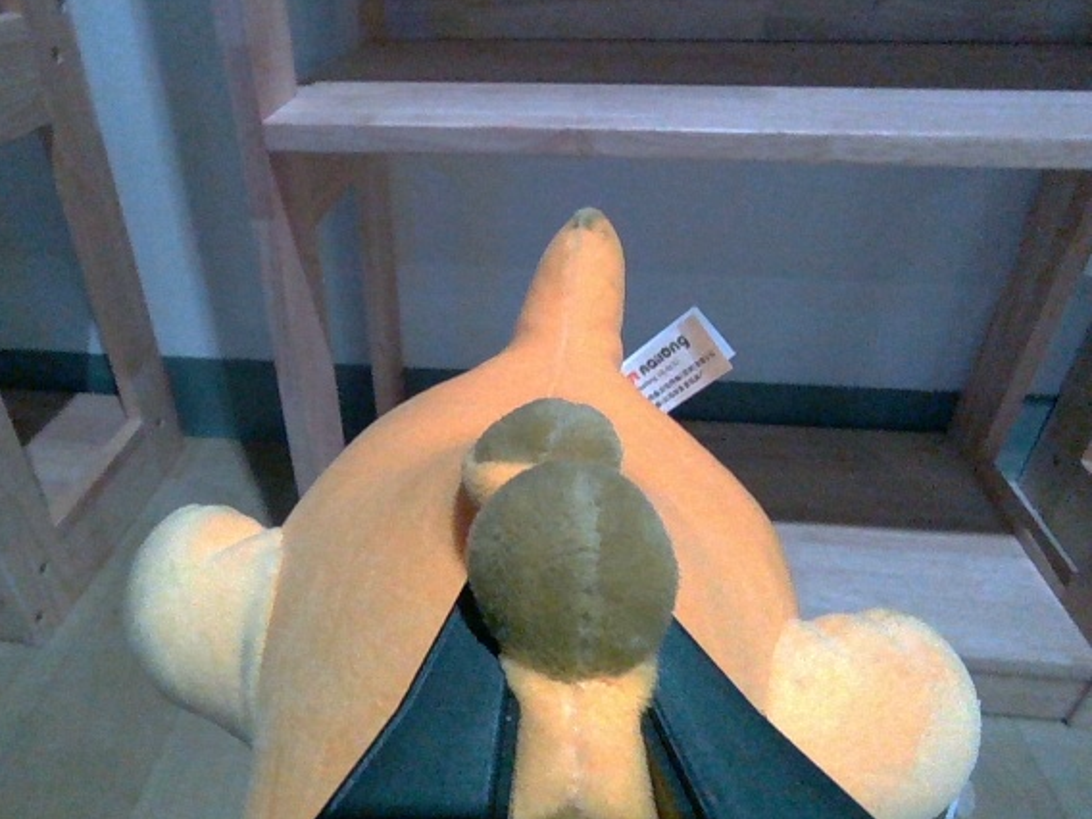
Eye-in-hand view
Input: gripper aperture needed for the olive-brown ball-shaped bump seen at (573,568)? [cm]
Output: 1.9
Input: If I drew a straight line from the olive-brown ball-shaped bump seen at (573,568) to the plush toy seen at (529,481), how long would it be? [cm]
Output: 1.0
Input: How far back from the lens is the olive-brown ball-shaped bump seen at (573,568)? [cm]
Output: 6.8
